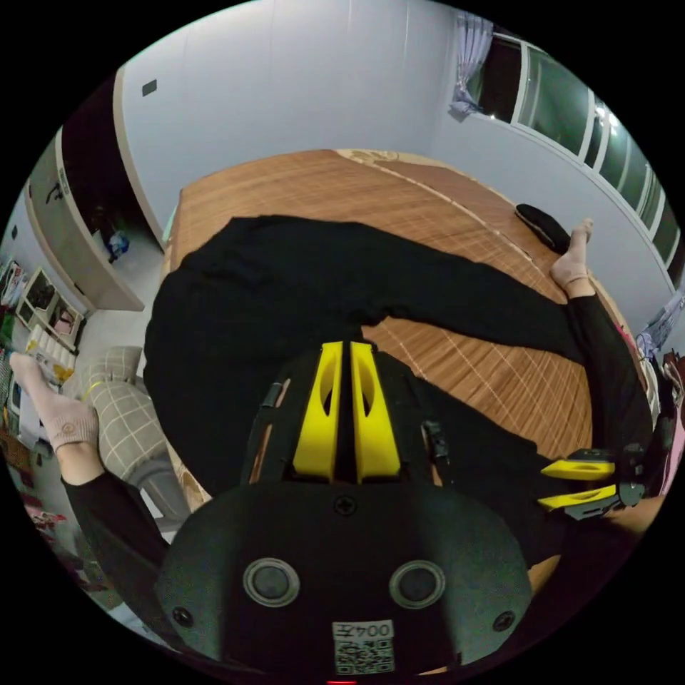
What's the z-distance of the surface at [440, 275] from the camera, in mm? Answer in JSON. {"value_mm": 370}
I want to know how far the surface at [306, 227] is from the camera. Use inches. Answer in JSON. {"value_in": 16.3}
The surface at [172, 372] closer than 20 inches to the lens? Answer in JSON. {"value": true}
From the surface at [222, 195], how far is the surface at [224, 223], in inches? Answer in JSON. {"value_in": 12.2}
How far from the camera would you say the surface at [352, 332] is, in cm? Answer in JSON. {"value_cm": 28.2}
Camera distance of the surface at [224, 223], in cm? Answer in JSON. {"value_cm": 44.8}
